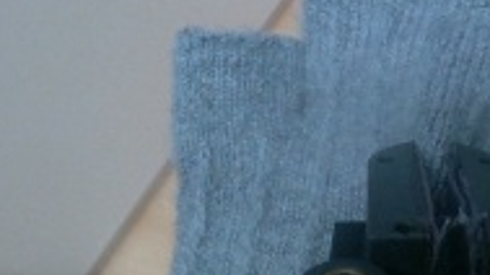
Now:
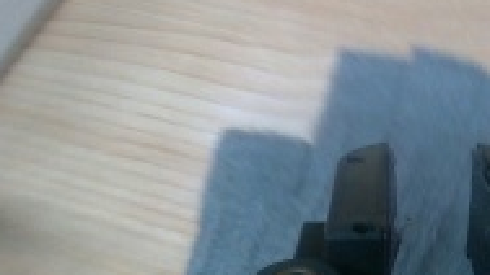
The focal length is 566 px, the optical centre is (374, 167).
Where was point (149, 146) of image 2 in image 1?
hidden
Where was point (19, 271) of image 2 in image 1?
out of view
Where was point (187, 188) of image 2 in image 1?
out of view
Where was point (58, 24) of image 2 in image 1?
hidden
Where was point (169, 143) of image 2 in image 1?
hidden
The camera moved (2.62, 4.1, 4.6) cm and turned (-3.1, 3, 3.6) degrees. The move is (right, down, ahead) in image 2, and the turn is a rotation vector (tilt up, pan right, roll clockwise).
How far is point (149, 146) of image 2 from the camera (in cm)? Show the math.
Match in image 1: hidden, so can't triangulate
Depth ≈ 19.3 cm
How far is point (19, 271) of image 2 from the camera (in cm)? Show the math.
Match in image 1: out of view, so can't triangulate
Depth ≈ 17.7 cm
